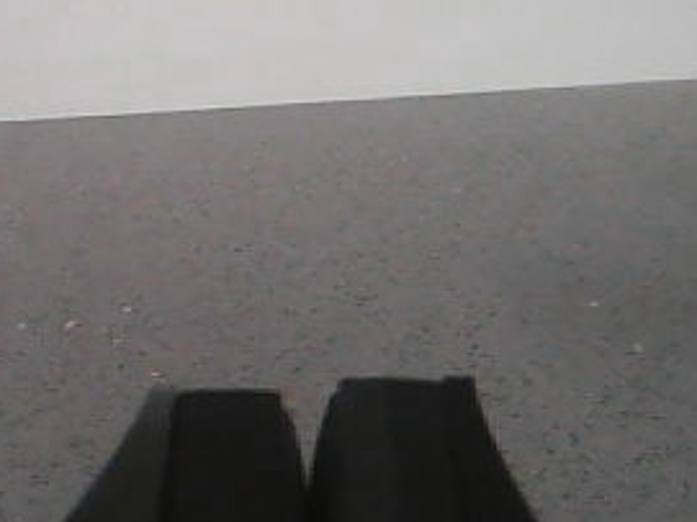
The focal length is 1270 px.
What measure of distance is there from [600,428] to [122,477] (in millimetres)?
287

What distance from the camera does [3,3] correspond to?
66.8 cm

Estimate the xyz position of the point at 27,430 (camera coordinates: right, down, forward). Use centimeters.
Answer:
(-9.7, 5.1, 38.5)

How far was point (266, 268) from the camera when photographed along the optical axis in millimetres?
490

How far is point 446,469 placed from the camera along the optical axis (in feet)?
0.347

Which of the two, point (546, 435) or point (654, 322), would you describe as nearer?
point (546, 435)

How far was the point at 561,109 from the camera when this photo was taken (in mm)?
664

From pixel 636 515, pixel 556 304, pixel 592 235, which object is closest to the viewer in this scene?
pixel 636 515

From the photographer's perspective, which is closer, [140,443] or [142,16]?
[140,443]

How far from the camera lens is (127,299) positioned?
18.36 inches

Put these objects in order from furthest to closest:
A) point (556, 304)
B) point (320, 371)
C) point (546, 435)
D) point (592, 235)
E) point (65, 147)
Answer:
1. point (65, 147)
2. point (592, 235)
3. point (556, 304)
4. point (320, 371)
5. point (546, 435)

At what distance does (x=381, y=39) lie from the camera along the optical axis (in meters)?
0.694

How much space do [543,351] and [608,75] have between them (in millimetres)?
333

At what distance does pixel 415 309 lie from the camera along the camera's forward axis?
45.1 cm

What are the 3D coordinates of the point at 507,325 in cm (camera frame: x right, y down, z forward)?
(5.4, 2.2, 43.7)

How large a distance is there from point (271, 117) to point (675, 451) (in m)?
0.358

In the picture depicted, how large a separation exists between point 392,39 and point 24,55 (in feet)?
0.663

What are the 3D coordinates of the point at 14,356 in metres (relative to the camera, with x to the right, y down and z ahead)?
(-0.113, 0.032, 0.430)

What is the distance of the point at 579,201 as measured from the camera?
0.542 m

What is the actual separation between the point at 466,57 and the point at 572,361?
0.325 m

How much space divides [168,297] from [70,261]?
58 mm

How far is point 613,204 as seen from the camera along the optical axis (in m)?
0.537

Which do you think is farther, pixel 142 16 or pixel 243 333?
pixel 142 16
